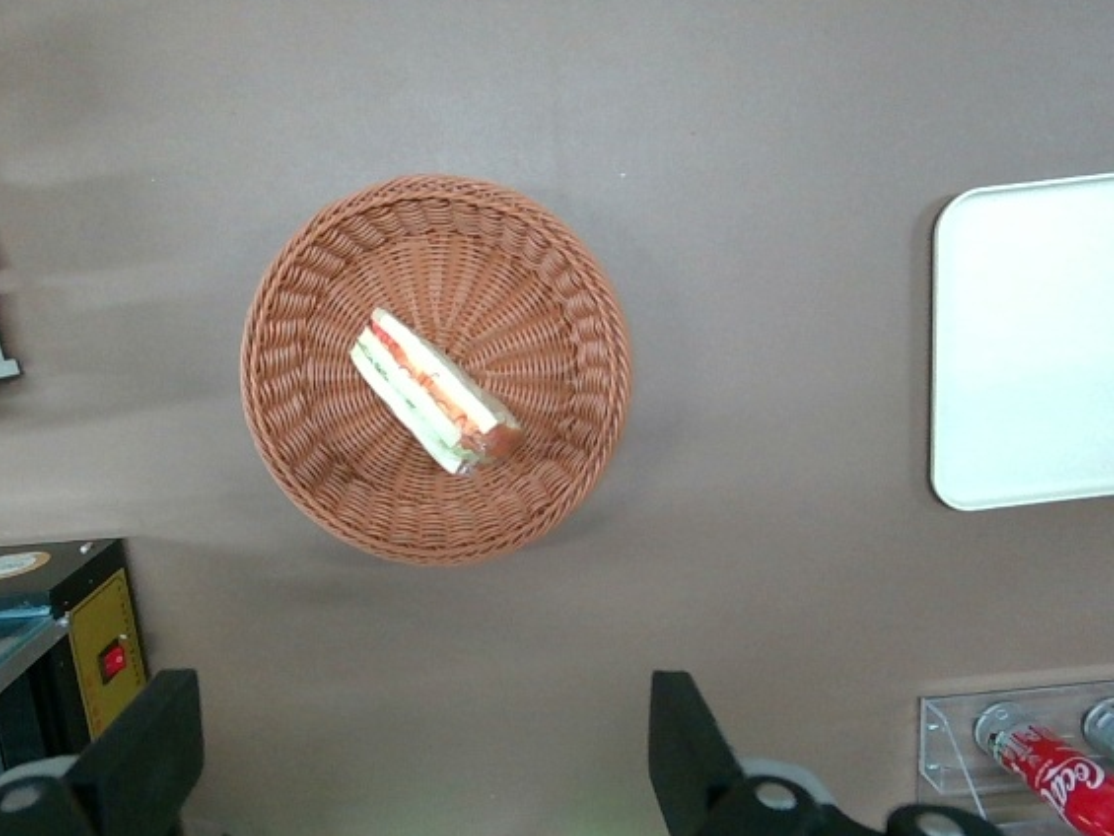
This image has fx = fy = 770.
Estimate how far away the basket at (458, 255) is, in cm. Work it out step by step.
True span ≈ 28.9 cm
Opposite edges: (274, 261), (599, 477)
Span in the image = √((599 - 274)² + (477 - 261)²) = 390 px
Depth = focal length × true span / span in the image = 770 × 28.9 / 390 = 57.1 cm
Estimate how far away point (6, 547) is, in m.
0.644
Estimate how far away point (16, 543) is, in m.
0.653
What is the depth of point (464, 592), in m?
0.668
